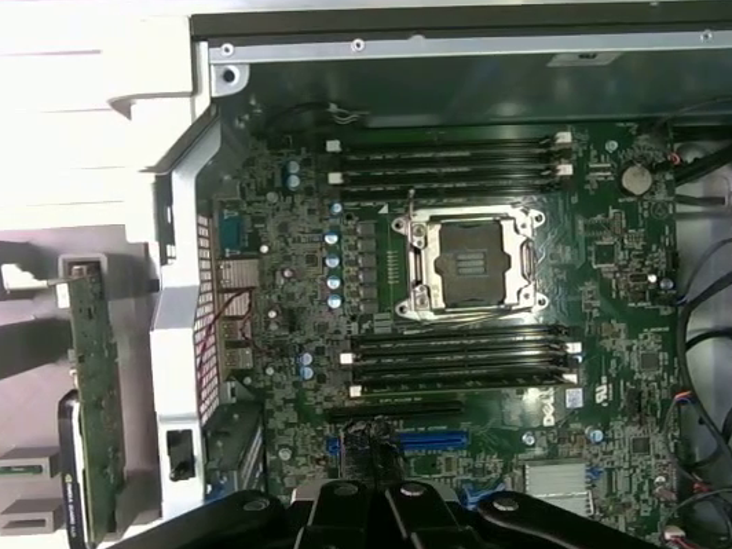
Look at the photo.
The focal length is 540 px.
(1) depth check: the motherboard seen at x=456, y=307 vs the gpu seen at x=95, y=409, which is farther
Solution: The motherboard is deeper.
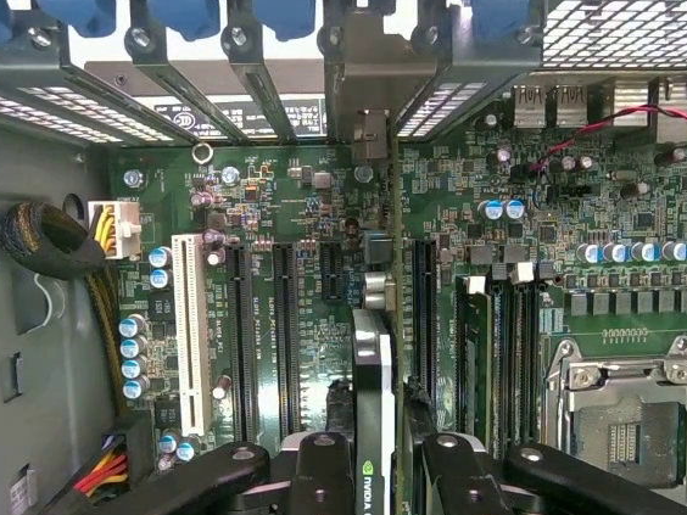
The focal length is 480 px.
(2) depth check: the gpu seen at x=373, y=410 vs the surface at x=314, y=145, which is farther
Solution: The surface at x=314, y=145 is deeper.
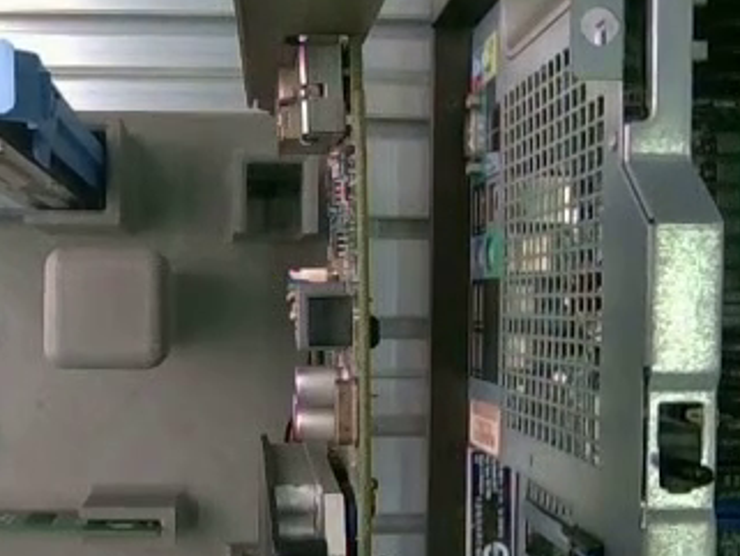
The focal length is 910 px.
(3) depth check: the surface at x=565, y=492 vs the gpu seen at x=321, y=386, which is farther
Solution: The surface at x=565, y=492 is deeper.
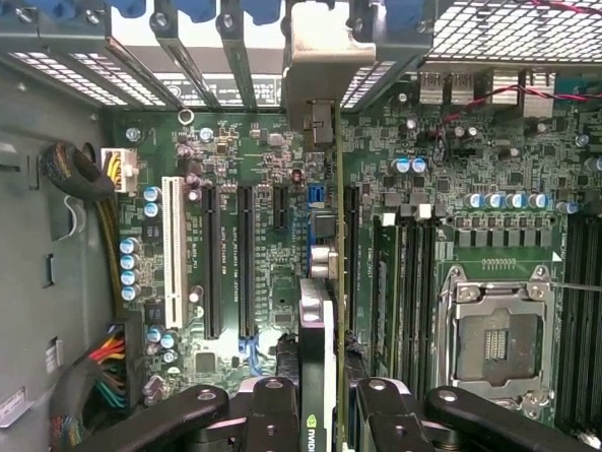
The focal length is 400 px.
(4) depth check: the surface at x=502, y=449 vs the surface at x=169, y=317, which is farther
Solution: The surface at x=169, y=317 is deeper.
